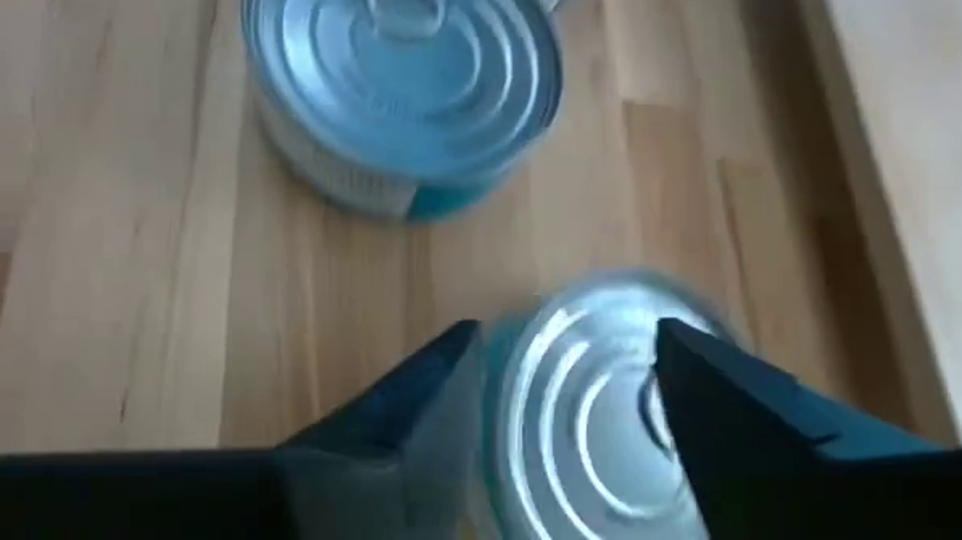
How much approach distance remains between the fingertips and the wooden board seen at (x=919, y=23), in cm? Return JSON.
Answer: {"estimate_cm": 15.5}
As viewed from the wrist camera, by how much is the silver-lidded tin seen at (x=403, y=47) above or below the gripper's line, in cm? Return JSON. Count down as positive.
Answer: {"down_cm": -5.7}
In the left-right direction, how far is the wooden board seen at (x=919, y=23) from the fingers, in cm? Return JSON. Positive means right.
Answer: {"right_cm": 16.3}
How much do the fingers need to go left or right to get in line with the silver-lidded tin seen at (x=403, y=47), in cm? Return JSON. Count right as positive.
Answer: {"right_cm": -4.4}
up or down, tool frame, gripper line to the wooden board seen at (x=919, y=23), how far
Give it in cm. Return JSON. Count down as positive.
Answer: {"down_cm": -6.9}
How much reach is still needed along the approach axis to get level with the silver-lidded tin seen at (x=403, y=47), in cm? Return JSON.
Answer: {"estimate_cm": 5.4}
